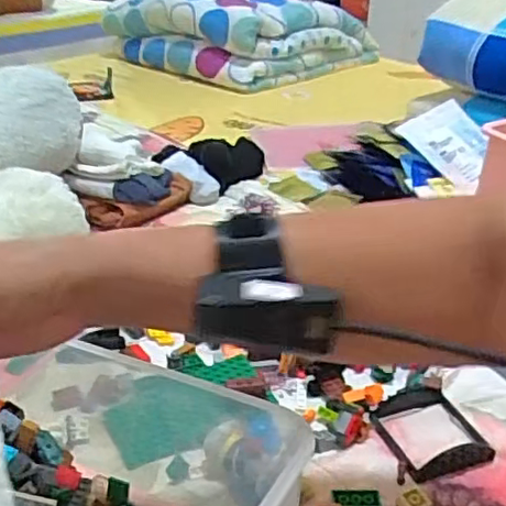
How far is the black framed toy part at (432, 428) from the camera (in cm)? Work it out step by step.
Endpoints: (400, 390), (466, 471)
Physical size ≈ 7.8 cm
Size in the image = √((466 - 400)² + (471 - 390)²) = 104 px
Focal length ≈ 670 px
Depth = focal length · physical size / size in the image = 670 · 7.8 / 104 = 50.2 cm
